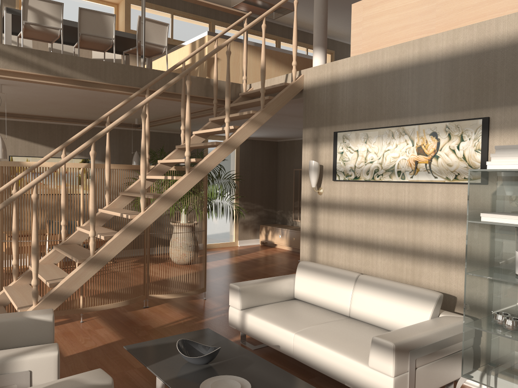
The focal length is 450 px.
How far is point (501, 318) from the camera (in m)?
2.741
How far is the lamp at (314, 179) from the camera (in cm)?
459.3
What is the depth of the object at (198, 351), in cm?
295.3
